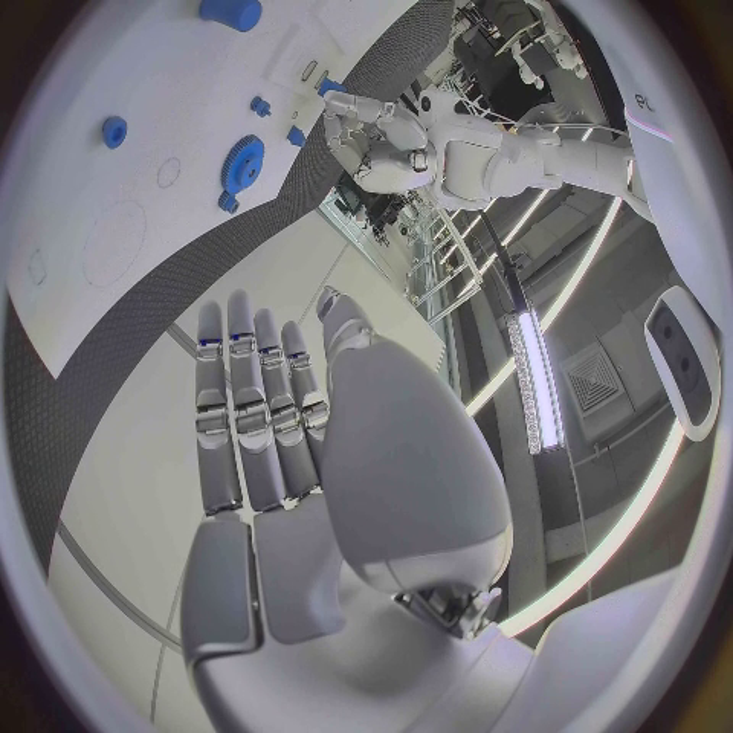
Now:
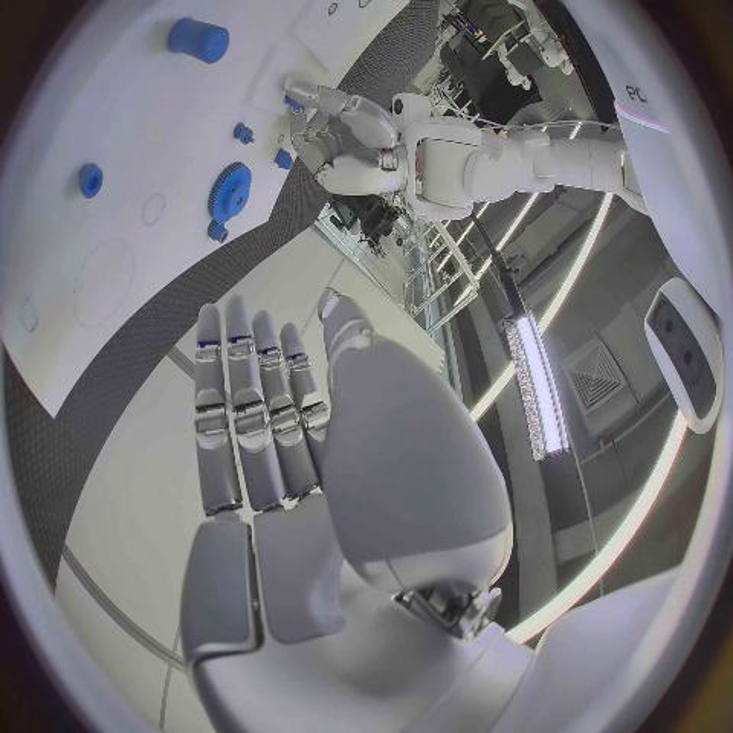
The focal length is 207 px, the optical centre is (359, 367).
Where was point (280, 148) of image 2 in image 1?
[293, 125]
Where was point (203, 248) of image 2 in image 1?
[213, 218]
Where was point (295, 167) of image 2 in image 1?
[306, 145]
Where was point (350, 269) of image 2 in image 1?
[354, 255]
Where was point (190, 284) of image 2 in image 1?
[197, 255]
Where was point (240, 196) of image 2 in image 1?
[253, 168]
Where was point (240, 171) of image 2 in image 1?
[254, 144]
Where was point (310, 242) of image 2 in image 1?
[315, 225]
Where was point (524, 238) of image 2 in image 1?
[530, 237]
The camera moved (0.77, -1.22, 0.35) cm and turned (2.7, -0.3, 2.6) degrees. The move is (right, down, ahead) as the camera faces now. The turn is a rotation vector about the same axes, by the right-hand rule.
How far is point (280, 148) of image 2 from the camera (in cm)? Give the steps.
Match in image 1: (293, 125)
Lens distortion: too large to triangulate
Depth by eye ≈ 21.8 cm
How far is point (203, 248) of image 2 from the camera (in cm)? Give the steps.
Match in image 1: (213, 218)
Lens distortion: too large to triangulate
Depth by eye ≈ 21.5 cm
